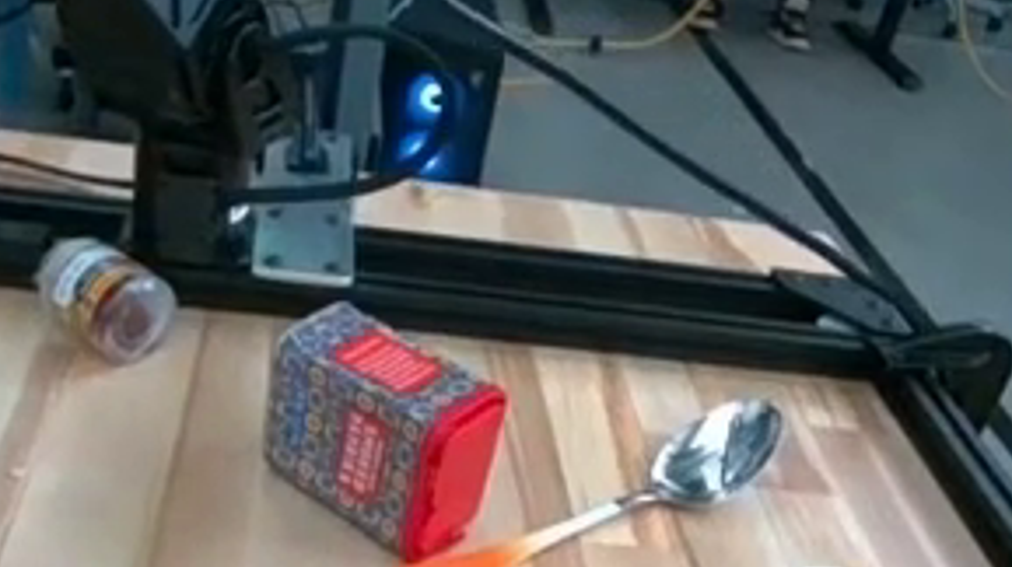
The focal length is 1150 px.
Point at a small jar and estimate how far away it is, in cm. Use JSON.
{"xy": [106, 299], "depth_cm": 50.2}
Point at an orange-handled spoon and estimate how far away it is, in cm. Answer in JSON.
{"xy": [709, 467], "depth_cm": 48.2}
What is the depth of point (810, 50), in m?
4.525
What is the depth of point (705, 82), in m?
3.973
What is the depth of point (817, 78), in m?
4.217
